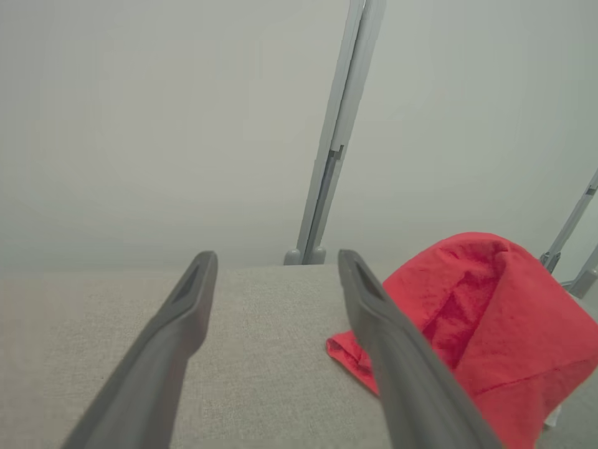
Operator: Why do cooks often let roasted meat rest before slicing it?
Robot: Resting helps the meat keep more of its juices when it is cut.
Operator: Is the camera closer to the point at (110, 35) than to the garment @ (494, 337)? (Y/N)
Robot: N.
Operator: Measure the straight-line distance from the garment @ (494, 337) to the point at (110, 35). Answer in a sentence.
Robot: The distance of the garment @ (494, 337) from the point at (110, 35) is about 24.1 in.
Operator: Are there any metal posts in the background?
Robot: Yes, there are.
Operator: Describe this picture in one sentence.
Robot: Two dark gripper fingers reach over a flat greyish surface with a crumpled red cloth on the right, and pale panels with metal posts stand behind it.
